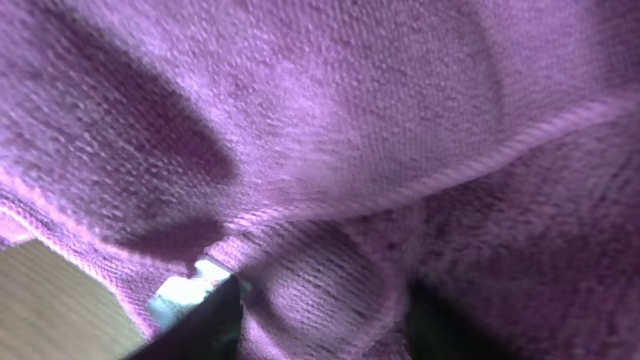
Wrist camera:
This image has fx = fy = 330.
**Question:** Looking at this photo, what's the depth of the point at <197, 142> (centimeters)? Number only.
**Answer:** 9.3

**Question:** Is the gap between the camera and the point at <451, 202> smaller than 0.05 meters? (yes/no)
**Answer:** No

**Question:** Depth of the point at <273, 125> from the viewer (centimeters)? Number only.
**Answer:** 8.7

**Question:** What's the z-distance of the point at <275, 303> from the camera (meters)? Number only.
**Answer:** 0.096

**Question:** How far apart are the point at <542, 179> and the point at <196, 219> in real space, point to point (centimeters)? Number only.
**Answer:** 9.3

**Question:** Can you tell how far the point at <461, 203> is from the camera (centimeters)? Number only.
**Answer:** 8.4

